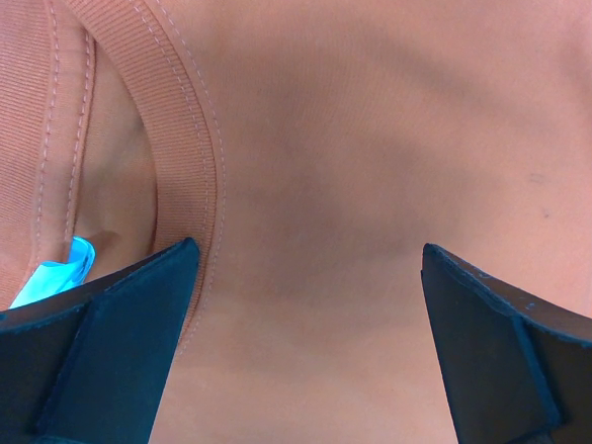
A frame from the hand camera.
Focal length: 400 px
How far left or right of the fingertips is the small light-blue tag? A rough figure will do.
77mm left
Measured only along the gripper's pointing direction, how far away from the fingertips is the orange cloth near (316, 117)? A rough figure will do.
about 36mm
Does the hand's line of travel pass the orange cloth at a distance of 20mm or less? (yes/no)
no
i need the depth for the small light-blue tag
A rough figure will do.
about 121mm
